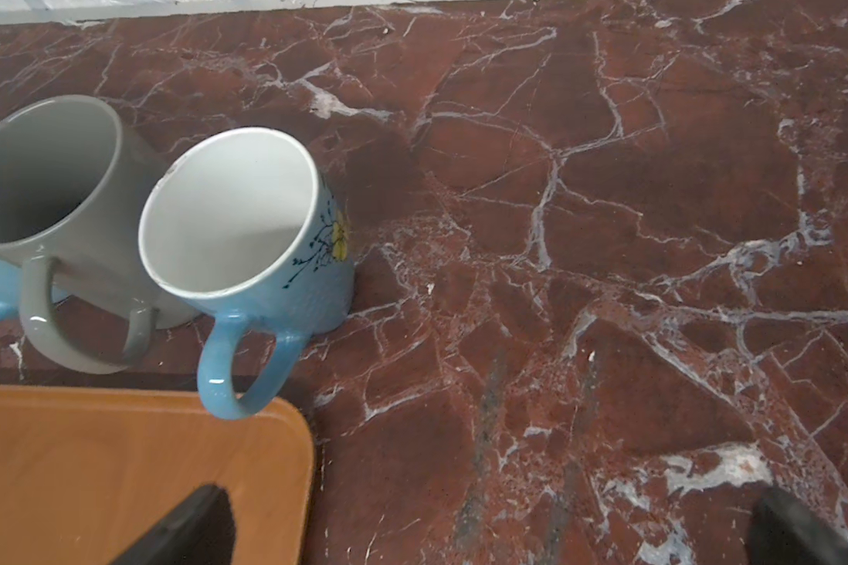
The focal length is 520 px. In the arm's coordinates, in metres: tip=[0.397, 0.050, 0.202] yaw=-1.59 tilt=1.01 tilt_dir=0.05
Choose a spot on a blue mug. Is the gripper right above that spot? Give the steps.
Blue mug: pixel (244, 226)
Spot straight below the gripper: (517, 533)
Offset right in the image ≈ -0.145 m
Offset up in the image ≈ 0.140 m
Image right, in the arm's axes = (cos(yaw), sin(yaw)) = (cos(-1.59), sin(-1.59)) = (-0.019, -1.000)
Image up, in the arm's axes = (-sin(yaw), cos(yaw)) = (1.000, -0.019)
Move = offset right × image right + offset up × image up = -0.145 × (-0.019, -1.000) + 0.140 × (1.000, -0.019) = (0.143, 0.142) m
Target = tip + move = (0.397, 0.050) + (0.143, 0.142) = (0.540, 0.192) m
Distance to move = √(0.143² + 0.142²) = 0.202 m
Lined up (within 0.02 m)? 0.202 ≥ 0.02, so no
